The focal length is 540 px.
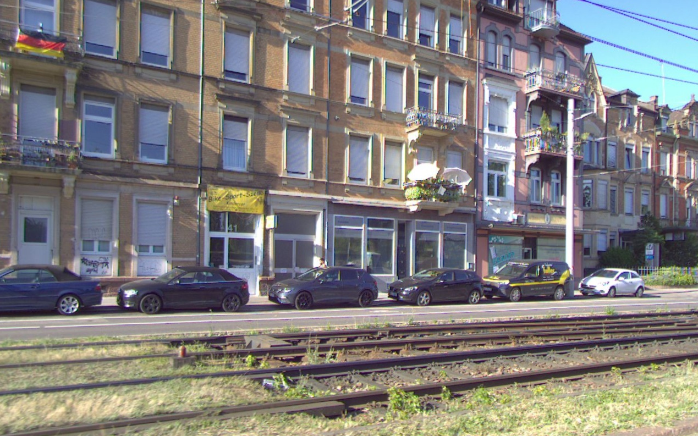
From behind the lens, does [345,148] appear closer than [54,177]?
No

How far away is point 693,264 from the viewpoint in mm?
43620

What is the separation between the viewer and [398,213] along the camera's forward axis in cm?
2718

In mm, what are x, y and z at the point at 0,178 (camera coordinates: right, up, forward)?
(-11670, 1250, 17993)

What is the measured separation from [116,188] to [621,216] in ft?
136

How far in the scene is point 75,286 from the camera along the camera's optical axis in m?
15.6

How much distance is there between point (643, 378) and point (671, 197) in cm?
5092

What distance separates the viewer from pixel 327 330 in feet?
33.3

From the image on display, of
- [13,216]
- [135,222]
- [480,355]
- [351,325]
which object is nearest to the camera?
[480,355]

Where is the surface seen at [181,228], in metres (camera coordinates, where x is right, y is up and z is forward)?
(-6.73, -0.44, 21.59)

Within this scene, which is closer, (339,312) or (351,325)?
(351,325)

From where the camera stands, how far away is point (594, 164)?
42.3m

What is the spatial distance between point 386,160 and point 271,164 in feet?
20.6

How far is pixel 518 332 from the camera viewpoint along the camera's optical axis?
10382mm

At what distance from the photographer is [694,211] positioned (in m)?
52.5

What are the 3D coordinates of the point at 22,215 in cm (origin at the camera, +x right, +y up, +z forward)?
(-1189, 9, 1952)

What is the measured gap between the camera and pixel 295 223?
24.4 meters

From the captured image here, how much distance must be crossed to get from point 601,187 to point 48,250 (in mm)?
39002

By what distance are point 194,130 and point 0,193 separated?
7281 millimetres

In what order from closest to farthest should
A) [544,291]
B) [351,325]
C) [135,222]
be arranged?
[351,325], [135,222], [544,291]

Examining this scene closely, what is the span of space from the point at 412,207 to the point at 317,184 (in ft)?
16.8

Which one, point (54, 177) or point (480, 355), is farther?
point (54, 177)

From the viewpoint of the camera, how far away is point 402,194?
27.3 meters
